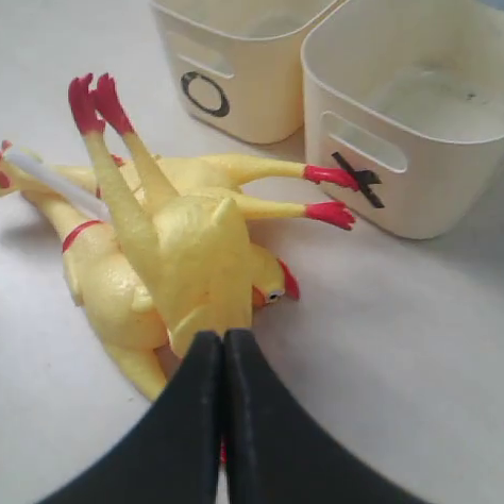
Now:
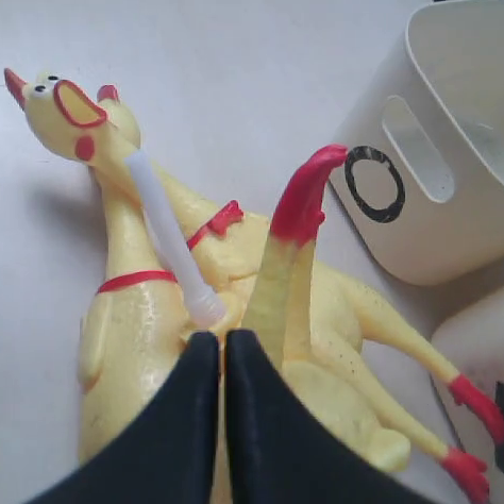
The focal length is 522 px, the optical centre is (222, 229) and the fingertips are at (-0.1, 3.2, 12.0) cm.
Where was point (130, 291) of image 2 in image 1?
[77, 240]
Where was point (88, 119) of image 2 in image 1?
out of view
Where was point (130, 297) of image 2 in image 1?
[78, 243]
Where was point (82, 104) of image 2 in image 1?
out of view
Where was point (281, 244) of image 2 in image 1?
[86, 136]
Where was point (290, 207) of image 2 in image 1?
[77, 115]
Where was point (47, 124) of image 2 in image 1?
out of view
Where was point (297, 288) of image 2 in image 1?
[145, 166]
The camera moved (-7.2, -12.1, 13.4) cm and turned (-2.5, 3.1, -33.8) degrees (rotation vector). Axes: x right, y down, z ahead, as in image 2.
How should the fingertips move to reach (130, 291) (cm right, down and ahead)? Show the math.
Match in image 1: (77, 240)
Lens distortion: small
Corrected for the turn = (77, 240) rotated by (2.5, -3.1, 33.8) degrees = (73, 126)
Disparity in y = 126 − 291 = -165 px
Pixels from centre = 126 − 229 = -103 px
Depth = (focal length × move down − pixels from centre × move ahead) / disparity = (522 × (-12.1) − (-103) × 13.4) / (-165) = (-6316.2 − (-1380.2)) / (-165) = -4936 / (-165) = 29.9 cm
Right of the camera = (x − centre x) × depth / focal length = (130 − 222) × 29.9 / 522 = -5.3 cm
Down from the camera = (y − centre y) × depth / focal length = (291 − 229) × 29.9 / 522 = 3.6 cm
Offset = (right, down, depth) − fingertips = (-5.3, 3.6, 29.9) − (-0.1, 3.2, 12.0) = (-5.2, 0.4, 17.9) cm
Between the fingers? no
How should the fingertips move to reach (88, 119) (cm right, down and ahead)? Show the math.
Match in image 1: out of view, so can't triangulate
Estimated depth ≈ 31.5 cm
Right of the camera = (x − centre x) × depth / focal length = (88 − 222) × 31.5 / 522 = -8.1 cm
Down from the camera = (y − centre y) × depth / focal length = (119 − 229) × 31.5 / 522 = -6.6 cm
Offset = (right, down, depth) − fingertips = (-8.1, -6.6, 31.5) − (-0.1, 3.2, 12.0) = (-8.0, -9.8, 19.5) cm
Between the fingers? no
